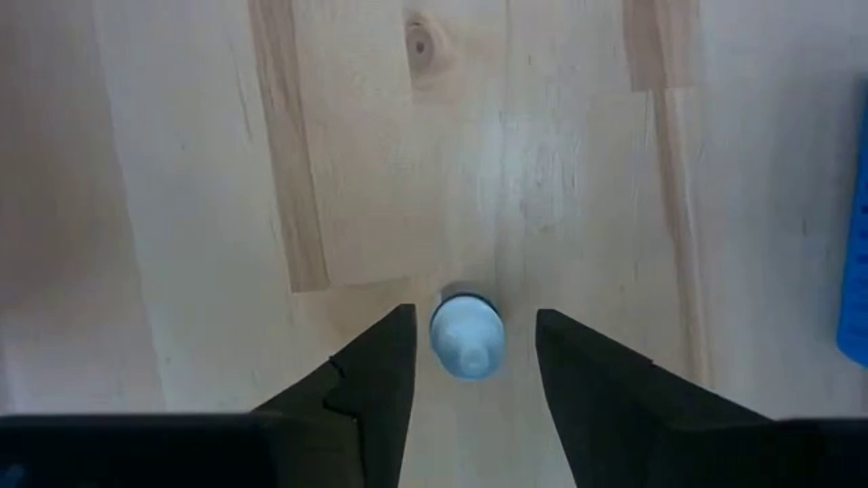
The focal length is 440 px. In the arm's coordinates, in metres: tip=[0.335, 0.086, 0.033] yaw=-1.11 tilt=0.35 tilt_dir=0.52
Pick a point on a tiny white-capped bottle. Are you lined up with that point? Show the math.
Tiny white-capped bottle: at (467, 336)
Spot straight below the gripper: (478, 325)
Error right in the picture ≈ -0.004 m
Error up in the picture ≈ -0.003 m
Picture right, in the arm's axes = (cos(yaw), sin(yaw)) = (cos(-1.11), sin(-1.11)) = (0.445, -0.896)
Picture up, in the arm's axes = (-sin(yaw), cos(yaw)) = (0.896, 0.445)
Move = error right × picture right + error up × picture up = -0.004 × (0.445, -0.896) + (-0.003) × (0.896, 0.445) = (-0.004, 0.002) m
New position = tip + move = (0.335, 0.086) + (-0.004, 0.002) = (0.331, 0.088) m
Length of the move = √((-0.004)² + 0.002²) = 0.004 m
Lined up (within 0.02 m)? 0.004 < 0.02, so yes
